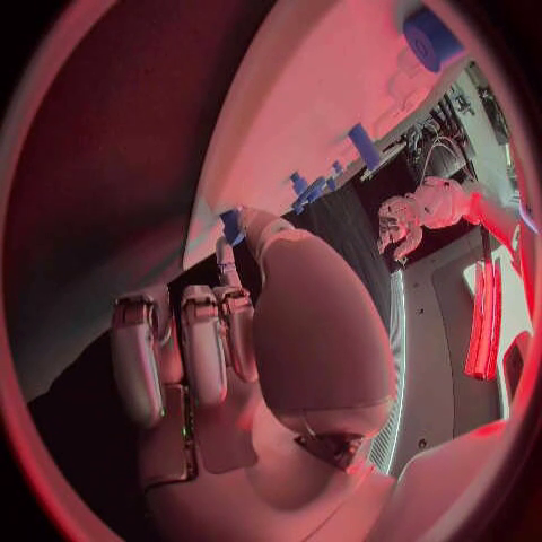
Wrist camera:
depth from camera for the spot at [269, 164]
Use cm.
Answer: about 8.9 cm
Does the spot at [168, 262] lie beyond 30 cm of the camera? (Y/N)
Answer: N
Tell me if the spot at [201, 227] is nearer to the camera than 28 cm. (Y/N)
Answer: Y
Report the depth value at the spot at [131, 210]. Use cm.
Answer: about 6.2 cm
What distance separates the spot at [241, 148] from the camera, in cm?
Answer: about 6.2 cm
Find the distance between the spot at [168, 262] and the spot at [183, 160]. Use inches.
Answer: about 4.3 in
